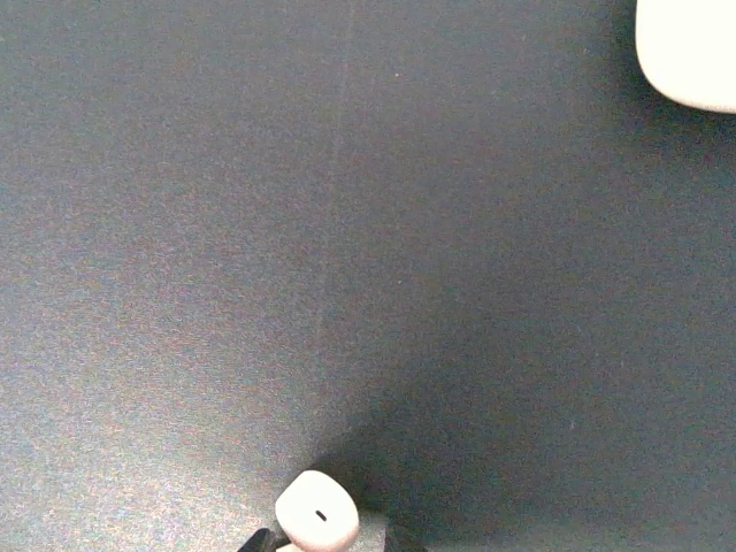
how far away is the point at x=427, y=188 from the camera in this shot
4.5 inches.
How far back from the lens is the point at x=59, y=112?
4.8 inches.
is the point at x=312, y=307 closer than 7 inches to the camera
Yes.
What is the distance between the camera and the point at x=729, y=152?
4.4 inches.
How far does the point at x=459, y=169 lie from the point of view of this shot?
4.5 inches.
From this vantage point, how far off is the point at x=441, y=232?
4.5 inches.
